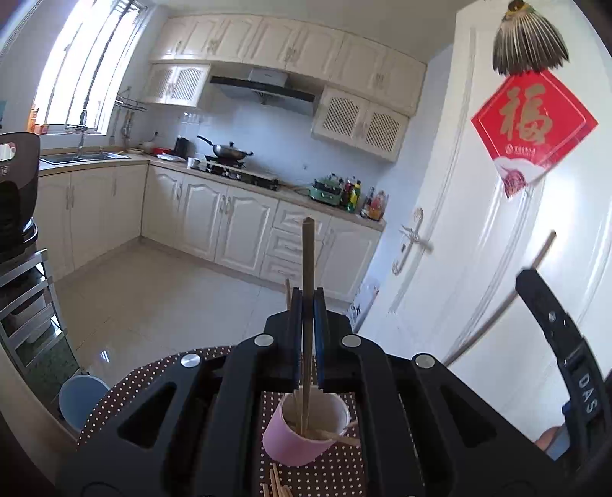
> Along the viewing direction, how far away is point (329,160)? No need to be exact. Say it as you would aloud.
Two hundred nine centimetres.
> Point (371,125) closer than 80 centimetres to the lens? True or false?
False.
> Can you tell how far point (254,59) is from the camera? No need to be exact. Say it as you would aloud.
One hundred fifty-one centimetres.
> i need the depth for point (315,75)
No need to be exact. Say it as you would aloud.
One hundred fifty-six centimetres.
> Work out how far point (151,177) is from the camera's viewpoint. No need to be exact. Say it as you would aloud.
One hundred sixty-four centimetres.
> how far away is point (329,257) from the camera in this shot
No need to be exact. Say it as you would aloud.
One hundred eighty-one centimetres.
